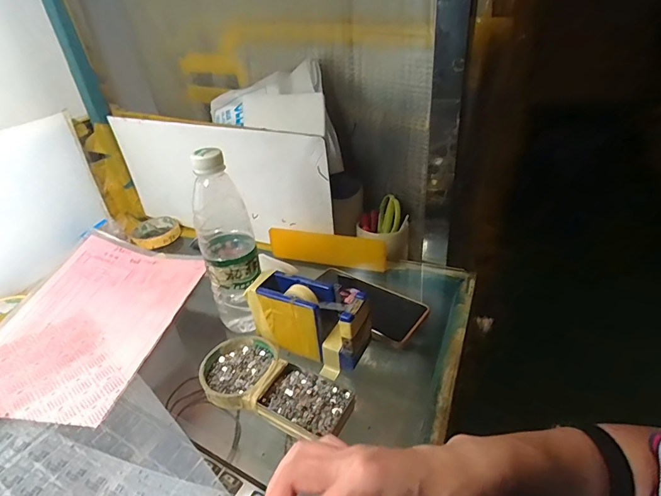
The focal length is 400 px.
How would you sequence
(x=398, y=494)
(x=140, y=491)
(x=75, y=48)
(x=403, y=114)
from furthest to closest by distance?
(x=75, y=48)
(x=403, y=114)
(x=140, y=491)
(x=398, y=494)

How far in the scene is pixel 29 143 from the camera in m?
0.658

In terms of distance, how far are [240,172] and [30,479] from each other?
44.9 cm

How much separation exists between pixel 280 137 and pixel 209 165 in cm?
17.9

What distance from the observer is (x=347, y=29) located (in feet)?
1.891

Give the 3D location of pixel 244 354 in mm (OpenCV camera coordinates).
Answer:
(-100, 124, 465)

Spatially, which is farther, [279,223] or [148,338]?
[279,223]

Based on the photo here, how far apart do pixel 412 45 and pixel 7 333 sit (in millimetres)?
655

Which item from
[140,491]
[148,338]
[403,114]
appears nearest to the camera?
[140,491]

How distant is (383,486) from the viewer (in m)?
0.227

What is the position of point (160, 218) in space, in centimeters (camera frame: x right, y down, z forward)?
(-33.7, -5.8, 79.1)

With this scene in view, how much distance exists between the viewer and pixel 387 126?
0.614m

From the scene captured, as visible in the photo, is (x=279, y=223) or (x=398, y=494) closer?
(x=398, y=494)

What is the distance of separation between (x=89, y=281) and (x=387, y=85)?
53.8 centimetres

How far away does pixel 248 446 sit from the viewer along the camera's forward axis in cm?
55.3

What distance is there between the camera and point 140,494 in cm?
32.9

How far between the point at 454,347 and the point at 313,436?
19.6cm

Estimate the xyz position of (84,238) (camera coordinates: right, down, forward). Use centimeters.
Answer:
(-41.2, -1.6, 66.6)

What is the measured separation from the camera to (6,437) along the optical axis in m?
0.407

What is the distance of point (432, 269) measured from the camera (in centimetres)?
59.2

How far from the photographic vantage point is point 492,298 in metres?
1.583

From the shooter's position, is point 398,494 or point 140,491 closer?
point 398,494

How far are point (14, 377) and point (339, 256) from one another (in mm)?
433
